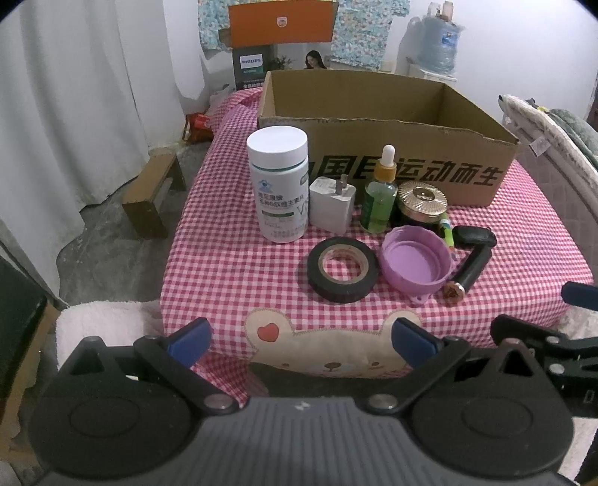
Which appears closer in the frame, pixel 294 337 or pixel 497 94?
pixel 294 337

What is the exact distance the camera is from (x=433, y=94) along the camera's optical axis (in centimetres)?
39.7

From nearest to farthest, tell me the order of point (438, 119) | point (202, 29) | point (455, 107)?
point (455, 107) → point (438, 119) → point (202, 29)

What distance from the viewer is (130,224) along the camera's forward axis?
38.68 inches

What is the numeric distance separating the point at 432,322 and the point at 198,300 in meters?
0.216

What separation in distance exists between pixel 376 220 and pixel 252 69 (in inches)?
44.81

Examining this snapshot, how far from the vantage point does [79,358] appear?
2.70 inches

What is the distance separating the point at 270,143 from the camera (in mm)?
217

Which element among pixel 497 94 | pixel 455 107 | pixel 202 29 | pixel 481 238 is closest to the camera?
pixel 481 238

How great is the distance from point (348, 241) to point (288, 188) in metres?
0.080

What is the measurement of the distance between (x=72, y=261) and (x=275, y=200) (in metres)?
1.087

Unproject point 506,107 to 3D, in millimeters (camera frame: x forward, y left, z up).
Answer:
(632, -676, 485)

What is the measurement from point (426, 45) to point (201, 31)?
1.457 metres

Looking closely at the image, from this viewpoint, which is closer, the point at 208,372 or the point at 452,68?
the point at 208,372

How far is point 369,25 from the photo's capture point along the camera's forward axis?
131.4 cm

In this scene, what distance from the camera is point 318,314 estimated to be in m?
0.235

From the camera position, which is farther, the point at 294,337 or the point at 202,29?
the point at 202,29

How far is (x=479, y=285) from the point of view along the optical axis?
251mm

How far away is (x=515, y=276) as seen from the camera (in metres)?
0.253

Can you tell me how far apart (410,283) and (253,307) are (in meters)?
0.139

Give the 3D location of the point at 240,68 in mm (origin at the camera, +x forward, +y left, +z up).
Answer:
(1021, 271, 833)

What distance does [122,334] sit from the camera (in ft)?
0.798

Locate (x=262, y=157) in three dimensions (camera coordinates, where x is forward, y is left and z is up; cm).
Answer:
(21.3, 3.1, 7.9)
